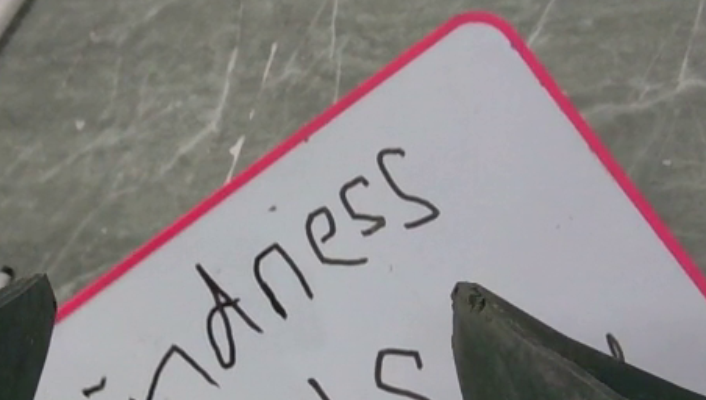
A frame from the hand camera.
What's the depth to the spot at (313, 277) (cm)? roughly 35.0 cm
How far does the spot at (533, 382) lie from the point of view of this shot (cm)? roughly 10.4 cm
Less than 100 cm from the camera: is that where the spot at (678, 97) is? Return a boolean. true
If I'm looking through this camera, how far away is the spot at (256, 272) (cm)? roughly 34.6 cm
Is the separation between the spot at (684, 147) and the camera under 120 cm? Return a boolean. true
Depth estimate for the spot at (246, 166), please. Answer in cm. roughly 58.1 cm
What's the distance from my viewpoint to the spot at (430, 17) (cm)? roughly 63.2 cm
